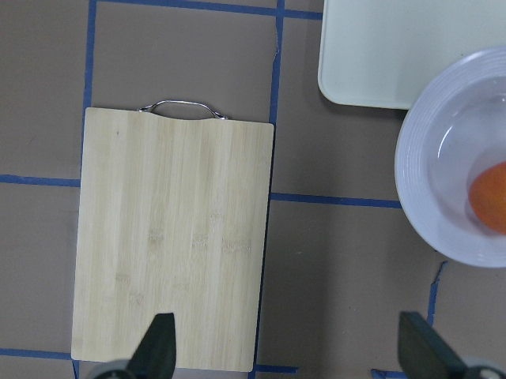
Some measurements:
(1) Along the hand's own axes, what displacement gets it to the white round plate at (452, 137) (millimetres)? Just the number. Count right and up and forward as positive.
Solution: [232, 92, 302]
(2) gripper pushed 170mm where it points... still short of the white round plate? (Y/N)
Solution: Y
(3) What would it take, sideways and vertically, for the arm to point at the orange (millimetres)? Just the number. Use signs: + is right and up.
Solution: [268, 27]
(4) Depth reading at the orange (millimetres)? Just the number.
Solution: 441
